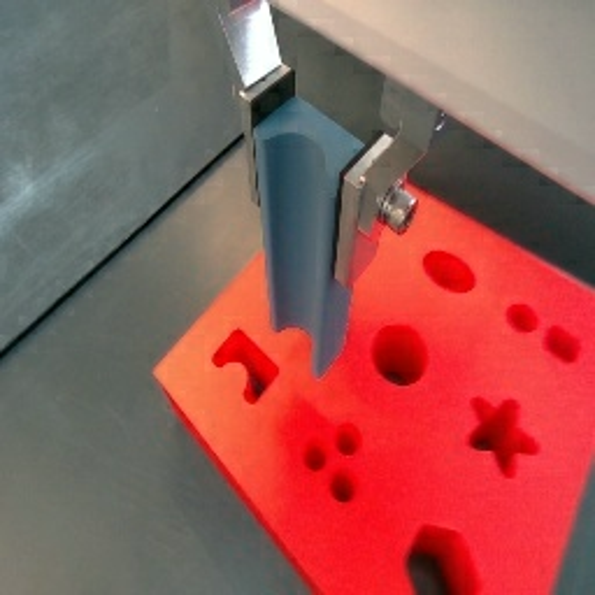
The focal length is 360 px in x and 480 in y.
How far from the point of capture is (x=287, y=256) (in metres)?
0.16

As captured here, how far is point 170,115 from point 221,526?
1.061 feet

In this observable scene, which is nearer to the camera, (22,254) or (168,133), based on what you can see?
(22,254)

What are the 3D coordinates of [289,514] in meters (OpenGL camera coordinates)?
(-0.001, -0.087, -0.193)

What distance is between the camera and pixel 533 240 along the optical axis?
319mm

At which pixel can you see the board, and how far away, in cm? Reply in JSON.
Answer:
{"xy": [524, 500], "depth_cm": 18.8}

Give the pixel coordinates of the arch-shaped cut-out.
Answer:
[242, 363]

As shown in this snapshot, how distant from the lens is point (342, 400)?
221mm

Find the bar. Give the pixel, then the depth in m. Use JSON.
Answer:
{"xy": [298, 233], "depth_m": 0.150}

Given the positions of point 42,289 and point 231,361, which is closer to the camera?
point 231,361

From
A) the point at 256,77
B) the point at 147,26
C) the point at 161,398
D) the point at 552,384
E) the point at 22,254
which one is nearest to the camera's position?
the point at 256,77

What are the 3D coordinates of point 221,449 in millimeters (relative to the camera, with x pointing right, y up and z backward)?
(-40, -67, -213)

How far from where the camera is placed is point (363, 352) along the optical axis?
0.24m

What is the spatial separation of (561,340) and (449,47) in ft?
0.76

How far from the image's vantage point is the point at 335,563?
18.0cm

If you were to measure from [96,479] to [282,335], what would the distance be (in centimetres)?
15.6

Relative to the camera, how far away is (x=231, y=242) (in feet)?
1.18

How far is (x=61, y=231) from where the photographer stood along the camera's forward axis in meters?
0.34

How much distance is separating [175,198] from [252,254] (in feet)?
0.37

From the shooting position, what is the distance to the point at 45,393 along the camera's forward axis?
29.4 cm
